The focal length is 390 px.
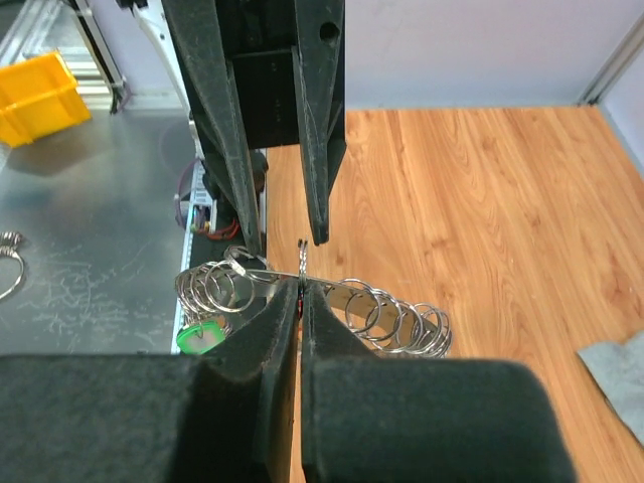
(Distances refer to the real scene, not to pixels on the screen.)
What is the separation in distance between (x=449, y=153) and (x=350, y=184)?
0.211 m

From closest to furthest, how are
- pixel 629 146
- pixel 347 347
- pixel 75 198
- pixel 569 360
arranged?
pixel 347 347 < pixel 569 360 < pixel 75 198 < pixel 629 146

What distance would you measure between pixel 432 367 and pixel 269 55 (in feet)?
0.570

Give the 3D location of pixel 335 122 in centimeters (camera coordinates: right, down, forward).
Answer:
(0.8, -5.7, 19.1)

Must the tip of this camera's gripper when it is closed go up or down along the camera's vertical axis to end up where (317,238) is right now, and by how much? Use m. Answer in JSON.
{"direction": "up", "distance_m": 0.020}

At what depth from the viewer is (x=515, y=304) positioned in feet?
1.949

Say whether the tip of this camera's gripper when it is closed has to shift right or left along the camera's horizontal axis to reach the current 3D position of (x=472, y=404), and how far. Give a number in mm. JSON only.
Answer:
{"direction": "right", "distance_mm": 19}

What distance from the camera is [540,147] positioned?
2.521 ft

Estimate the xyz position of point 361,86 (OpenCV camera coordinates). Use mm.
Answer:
(90, -322, 822)

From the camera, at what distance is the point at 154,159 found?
717mm

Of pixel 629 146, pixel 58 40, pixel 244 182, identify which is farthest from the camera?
pixel 58 40

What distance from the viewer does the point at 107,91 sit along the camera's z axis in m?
0.801

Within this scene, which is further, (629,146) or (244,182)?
(629,146)

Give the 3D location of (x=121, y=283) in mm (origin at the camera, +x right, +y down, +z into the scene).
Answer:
(-298, 67, 587)

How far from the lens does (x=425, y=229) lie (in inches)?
25.91

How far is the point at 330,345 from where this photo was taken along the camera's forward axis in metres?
0.086

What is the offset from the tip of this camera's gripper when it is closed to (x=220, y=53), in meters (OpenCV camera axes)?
(-0.032, -0.091, 0.002)

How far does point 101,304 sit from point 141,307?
0.059 m

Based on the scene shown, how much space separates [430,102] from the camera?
0.875m

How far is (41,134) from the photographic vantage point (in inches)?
28.36

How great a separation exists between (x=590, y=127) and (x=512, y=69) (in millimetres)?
199

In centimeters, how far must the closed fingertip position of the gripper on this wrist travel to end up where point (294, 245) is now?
48.5

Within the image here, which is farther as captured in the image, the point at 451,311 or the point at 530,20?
the point at 530,20

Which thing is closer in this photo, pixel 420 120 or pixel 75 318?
pixel 75 318

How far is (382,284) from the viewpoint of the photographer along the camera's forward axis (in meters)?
0.604

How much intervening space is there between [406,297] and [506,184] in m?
0.309

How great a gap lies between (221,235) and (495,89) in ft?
2.213
